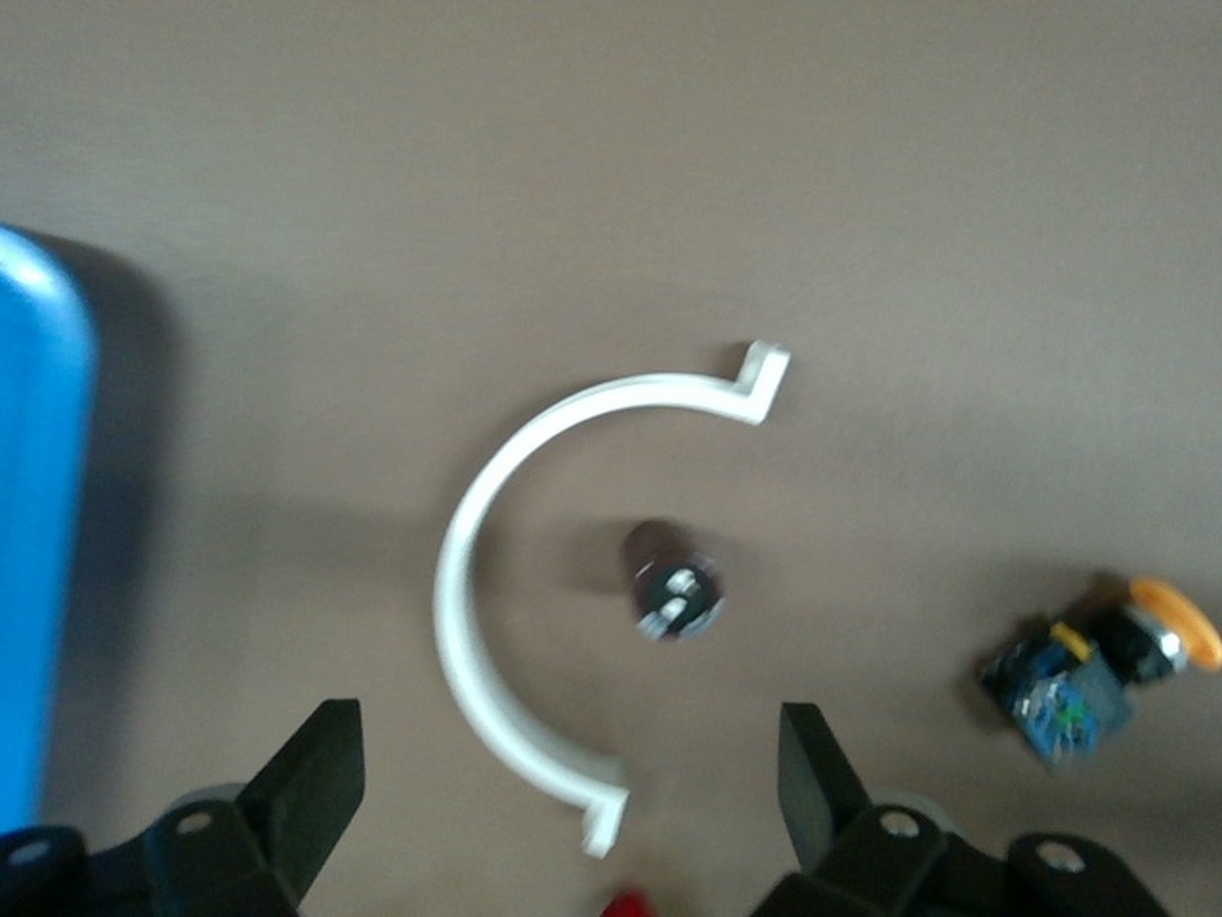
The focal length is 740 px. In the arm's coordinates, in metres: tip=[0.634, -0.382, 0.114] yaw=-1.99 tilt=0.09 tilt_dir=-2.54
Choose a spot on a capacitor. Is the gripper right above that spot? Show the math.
Capacitor: pixel (673, 581)
Where the gripper would land: (566, 590)
Offset right in the image ~ 0.033 m
Offset up in the image ~ 0.016 m
Image right, in the arm's axes = (cos(yaw), sin(yaw)) = (cos(-1.99), sin(-1.99)) = (-0.407, -0.913)
Image up, in the arm's axes = (-sin(yaw), cos(yaw)) = (0.913, -0.407)
Move = offset right * image right + offset up * image up = 0.033 * (-0.407, -0.913) + 0.016 * (0.913, -0.407) = (0.001, -0.037) m
New position = tip + move = (0.634, -0.382) + (0.001, -0.037) = (0.635, -0.419) m
Length of the move = sqrt(0.001**2 + (-0.037)**2) = 0.037 m
Lined up (within 0.02 m)? 0.037 >= 0.02, so no
